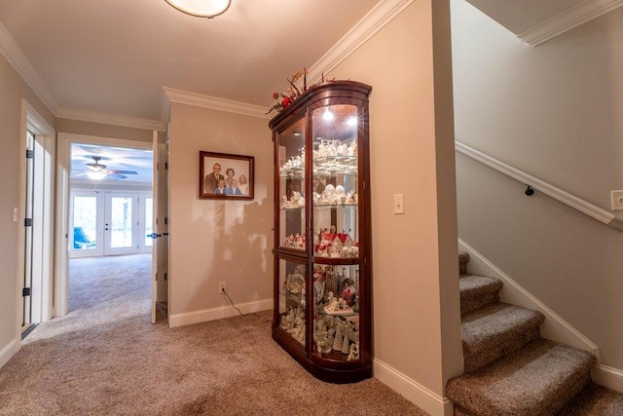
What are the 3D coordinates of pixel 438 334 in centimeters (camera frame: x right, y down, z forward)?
(66, 66, 148)

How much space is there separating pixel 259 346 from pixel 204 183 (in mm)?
1706

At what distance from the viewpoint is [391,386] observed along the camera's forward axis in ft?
5.72

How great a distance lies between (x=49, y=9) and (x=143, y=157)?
4277mm

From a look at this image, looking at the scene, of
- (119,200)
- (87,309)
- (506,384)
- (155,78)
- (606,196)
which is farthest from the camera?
(119,200)

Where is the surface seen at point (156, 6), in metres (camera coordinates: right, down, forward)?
(-0.97, -1.26, 1.77)

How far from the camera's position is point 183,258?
9.53ft

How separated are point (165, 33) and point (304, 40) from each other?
3.27 feet

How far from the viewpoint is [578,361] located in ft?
5.56

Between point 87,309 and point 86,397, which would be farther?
point 87,309

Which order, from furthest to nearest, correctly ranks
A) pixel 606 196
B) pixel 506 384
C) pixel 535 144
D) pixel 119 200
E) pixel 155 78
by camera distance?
pixel 119 200
pixel 155 78
pixel 535 144
pixel 606 196
pixel 506 384

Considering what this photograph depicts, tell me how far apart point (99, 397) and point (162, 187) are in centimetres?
249

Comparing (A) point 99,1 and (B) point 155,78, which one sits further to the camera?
(B) point 155,78

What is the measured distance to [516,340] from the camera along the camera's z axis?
1.87 metres

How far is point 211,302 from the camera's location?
303 cm

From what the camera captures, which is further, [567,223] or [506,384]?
[567,223]

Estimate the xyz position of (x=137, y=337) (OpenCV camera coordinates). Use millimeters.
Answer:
(-1584, 1180, 2582)

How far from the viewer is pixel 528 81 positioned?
2.19 m

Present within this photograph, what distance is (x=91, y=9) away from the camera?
179cm

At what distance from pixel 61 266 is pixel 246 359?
2.64 meters

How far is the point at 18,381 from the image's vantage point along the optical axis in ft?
6.18

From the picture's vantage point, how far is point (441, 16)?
5.17 feet

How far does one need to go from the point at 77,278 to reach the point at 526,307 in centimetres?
677
